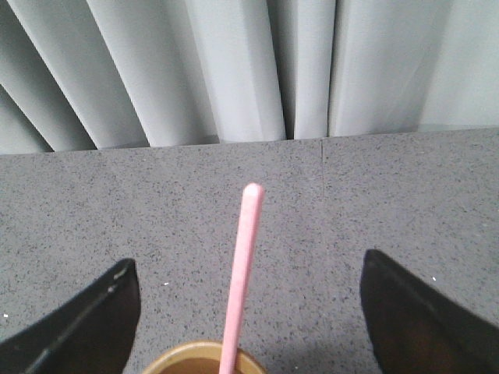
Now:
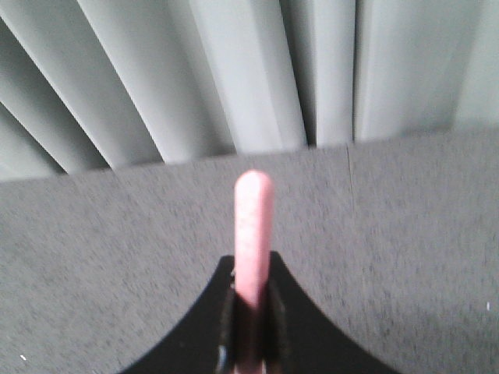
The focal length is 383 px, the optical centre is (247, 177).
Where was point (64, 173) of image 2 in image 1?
[51, 150]
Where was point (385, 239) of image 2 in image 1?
[349, 221]
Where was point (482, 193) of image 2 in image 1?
[436, 185]
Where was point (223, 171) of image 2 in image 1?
[206, 157]
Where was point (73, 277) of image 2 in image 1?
[57, 245]
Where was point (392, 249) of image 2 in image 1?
[355, 229]
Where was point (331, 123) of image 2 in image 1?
[308, 118]
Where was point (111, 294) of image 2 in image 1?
[93, 261]
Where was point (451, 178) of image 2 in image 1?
[410, 171]
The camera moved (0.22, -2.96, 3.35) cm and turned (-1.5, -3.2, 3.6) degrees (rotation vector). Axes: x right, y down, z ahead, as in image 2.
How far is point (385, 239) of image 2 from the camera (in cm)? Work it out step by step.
In image 1: (349, 221)
Lens distortion: small
With the camera's turn undone = (349, 221) rotated by (1.5, 3.2, -3.6) degrees = (374, 204)
Disparity in y = 204 - 239 = -35 px
Pixels from centre = 204 - 177 = 27 px
Depth = (focal length · move down - pixels from centre · move ahead) / disparity = (383 · (-2.96) - 27 · 3.35) / (-35) = (-1133.68 - 90.45) / (-35) = -1224.13 / (-35) = 35.0 cm
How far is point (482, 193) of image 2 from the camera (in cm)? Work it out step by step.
In image 1: (436, 185)
Lens distortion: small
With the camera's turn undone = (436, 185) rotated by (1.5, 3.2, -3.6) degrees = (463, 162)
Disparity in y = 162 - 193 = -31 px
Pixels from centre = 162 - 177 = -15 px
Depth = (focal length · move down - pixels from centre · move ahead) / disparity = (383 · (-2.96) - (-15) · 3.35) / (-31) = (-1133.68 - (-50.25)) / (-31) = -1083.43 / (-31) = 34.9 cm
